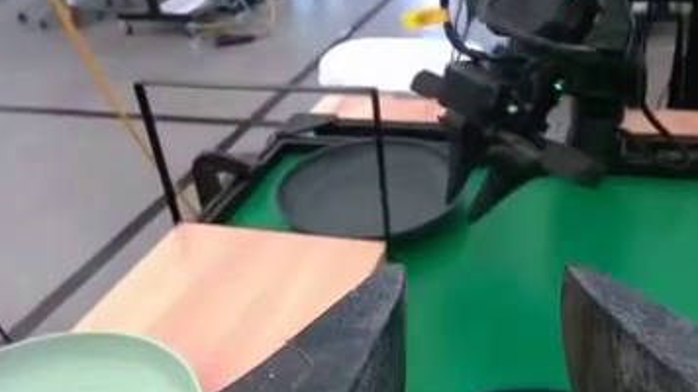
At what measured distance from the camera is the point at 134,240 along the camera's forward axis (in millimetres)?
2194

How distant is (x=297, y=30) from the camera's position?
392.4cm

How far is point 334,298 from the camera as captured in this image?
474 millimetres

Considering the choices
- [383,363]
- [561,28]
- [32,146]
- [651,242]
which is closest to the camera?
[383,363]

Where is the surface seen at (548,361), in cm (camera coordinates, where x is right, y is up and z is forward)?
(14.6, -12.2, 45.1)

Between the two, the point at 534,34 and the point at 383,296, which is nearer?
the point at 383,296

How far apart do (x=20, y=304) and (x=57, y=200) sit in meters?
0.622

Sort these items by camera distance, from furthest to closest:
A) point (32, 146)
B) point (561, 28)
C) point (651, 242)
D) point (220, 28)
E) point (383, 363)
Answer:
point (220, 28) → point (32, 146) → point (651, 242) → point (561, 28) → point (383, 363)

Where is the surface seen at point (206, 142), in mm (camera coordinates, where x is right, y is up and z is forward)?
(-599, 232, 2827)

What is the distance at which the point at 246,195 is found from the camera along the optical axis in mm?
690

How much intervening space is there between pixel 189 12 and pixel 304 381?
4305 mm

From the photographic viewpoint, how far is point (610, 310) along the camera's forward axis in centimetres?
8.1

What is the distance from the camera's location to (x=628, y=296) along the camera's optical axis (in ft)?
0.282

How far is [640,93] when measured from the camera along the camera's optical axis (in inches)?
24.35

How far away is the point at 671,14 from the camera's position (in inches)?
34.41

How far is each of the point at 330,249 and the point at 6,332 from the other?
1661mm

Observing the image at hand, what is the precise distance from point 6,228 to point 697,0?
2.317 m

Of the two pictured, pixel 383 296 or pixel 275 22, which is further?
pixel 275 22

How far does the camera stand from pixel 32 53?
161.00 inches

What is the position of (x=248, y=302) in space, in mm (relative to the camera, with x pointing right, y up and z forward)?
(-73, -79, 483)

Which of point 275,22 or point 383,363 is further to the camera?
point 275,22

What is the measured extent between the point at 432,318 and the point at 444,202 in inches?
5.95

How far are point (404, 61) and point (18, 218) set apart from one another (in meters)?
1.619
